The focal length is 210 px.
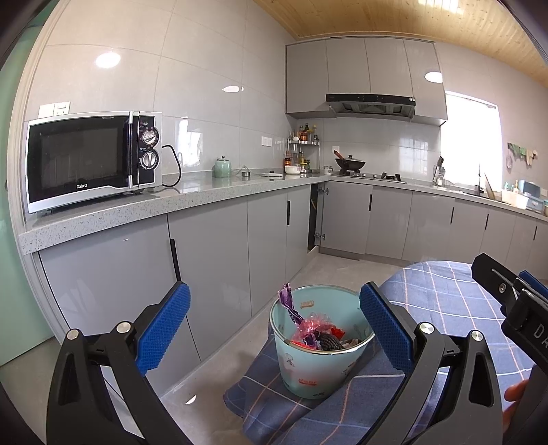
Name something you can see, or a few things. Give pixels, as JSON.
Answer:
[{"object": "trash bin", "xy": [322, 346]}]

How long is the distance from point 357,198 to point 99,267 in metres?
1.88

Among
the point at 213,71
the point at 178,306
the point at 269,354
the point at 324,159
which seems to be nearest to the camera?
the point at 178,306

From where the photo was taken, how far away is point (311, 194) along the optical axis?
6.656ft

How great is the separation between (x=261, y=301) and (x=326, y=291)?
74.9cm

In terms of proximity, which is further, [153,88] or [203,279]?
[153,88]

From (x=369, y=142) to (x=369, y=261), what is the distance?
1308 millimetres

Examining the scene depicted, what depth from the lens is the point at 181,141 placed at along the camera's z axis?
1.13 m

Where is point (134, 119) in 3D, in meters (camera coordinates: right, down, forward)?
(-0.422, -0.320, 0.476)

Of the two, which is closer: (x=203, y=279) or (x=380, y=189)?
(x=203, y=279)

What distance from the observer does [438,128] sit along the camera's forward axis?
1.64 m

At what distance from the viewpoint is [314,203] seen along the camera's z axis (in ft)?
6.68

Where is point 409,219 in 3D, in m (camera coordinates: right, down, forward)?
(1.208, -0.054, 1.605)

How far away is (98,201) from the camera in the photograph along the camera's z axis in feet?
1.46

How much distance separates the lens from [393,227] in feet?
5.58

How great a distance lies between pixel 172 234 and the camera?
22.68 inches

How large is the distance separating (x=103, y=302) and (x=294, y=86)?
8.156 ft

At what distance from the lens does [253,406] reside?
1.197 feet
